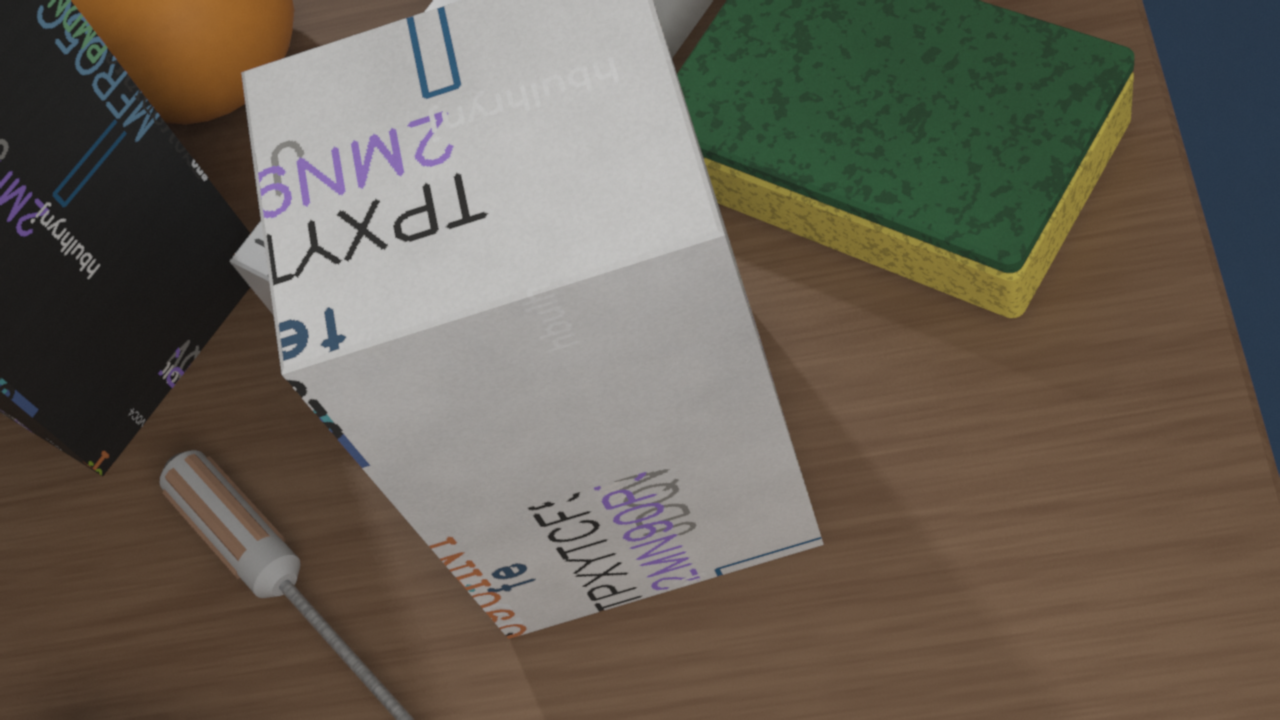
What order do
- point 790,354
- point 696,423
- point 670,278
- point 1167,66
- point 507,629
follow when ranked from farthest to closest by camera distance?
point 1167,66
point 790,354
point 507,629
point 696,423
point 670,278

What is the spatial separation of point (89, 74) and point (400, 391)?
0.442 ft

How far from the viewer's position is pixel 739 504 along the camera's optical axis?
0.349 meters

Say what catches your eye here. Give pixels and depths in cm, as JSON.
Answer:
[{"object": "sponge", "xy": [910, 132], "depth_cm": 39.1}]

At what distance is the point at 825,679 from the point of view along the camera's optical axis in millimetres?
362

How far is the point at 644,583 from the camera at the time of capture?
1.221 ft

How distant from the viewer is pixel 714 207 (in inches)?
10.52

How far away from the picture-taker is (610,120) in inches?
10.98

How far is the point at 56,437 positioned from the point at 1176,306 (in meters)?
0.264

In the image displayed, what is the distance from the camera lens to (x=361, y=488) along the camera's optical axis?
1.341 feet

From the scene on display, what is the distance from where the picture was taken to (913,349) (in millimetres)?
395

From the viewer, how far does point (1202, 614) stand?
35.2 cm

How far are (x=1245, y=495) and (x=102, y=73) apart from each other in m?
0.263

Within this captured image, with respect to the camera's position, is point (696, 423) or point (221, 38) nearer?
point (696, 423)

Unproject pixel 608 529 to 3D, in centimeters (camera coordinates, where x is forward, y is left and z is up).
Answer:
(34.5, 0.6, -3.4)

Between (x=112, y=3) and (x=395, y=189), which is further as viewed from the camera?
(x=112, y=3)

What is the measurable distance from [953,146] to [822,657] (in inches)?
4.68

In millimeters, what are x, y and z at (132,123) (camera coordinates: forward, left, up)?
(385, 115, 54)
